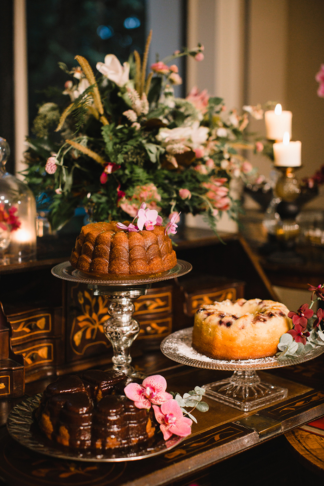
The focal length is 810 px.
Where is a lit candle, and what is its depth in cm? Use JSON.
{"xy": [277, 123], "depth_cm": 253.2}
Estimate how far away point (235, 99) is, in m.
3.334
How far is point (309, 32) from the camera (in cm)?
332.7
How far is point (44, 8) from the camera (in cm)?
315.0
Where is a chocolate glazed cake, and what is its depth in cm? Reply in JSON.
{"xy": [94, 412], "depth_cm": 148.0}
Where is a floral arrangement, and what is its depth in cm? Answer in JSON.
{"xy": [136, 144], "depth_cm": 198.3}
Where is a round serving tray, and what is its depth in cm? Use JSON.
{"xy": [46, 447], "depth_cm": 145.1}
